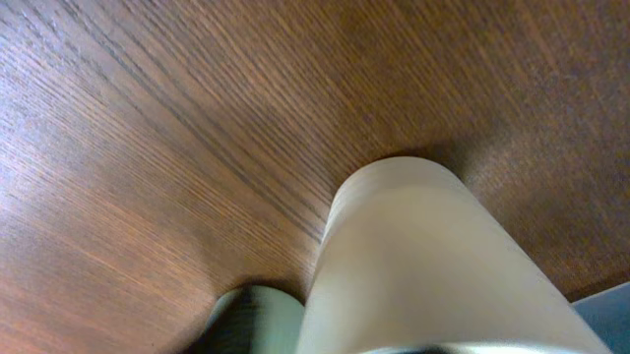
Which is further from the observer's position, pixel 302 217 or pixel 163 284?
pixel 163 284

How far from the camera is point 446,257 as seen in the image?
7.9 cm

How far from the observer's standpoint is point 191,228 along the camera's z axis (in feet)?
0.53

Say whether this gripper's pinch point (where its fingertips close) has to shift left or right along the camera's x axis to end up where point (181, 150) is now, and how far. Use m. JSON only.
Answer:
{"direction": "left", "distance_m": 0.057}

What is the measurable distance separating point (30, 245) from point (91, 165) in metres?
0.08

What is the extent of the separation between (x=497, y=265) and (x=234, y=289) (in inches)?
5.91

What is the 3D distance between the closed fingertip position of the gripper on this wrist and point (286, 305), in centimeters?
9.4

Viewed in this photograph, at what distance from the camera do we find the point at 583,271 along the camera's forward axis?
0.16m

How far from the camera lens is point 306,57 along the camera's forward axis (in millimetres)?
111

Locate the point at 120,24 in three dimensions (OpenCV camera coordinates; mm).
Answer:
(-67, -53, 109)

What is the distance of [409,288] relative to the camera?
7.3 centimetres

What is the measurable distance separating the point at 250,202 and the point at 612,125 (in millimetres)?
147

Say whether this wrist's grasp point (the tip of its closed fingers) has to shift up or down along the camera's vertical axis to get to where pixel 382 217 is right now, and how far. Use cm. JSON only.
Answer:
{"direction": "up", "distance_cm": 2.1}

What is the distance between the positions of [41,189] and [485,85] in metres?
0.20

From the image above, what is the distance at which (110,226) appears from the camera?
16.6cm

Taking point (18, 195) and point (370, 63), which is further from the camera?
point (18, 195)

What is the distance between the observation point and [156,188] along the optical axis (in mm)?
149

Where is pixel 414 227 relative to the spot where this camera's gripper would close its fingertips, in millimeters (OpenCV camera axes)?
(29, -19, -4)

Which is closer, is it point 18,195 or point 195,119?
point 195,119

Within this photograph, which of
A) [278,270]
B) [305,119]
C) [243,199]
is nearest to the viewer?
[305,119]

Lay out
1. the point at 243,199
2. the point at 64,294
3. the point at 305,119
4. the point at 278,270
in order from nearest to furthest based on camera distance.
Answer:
1. the point at 305,119
2. the point at 243,199
3. the point at 278,270
4. the point at 64,294

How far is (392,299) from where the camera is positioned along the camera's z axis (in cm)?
7.2

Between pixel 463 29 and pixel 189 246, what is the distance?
15.8cm

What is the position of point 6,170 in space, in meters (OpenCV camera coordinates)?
(-0.146, -0.003, 0.149)

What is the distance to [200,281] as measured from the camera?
0.610ft

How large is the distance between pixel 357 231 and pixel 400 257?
2.0cm

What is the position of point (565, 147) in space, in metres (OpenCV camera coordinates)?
(0.096, -0.012, 0.122)
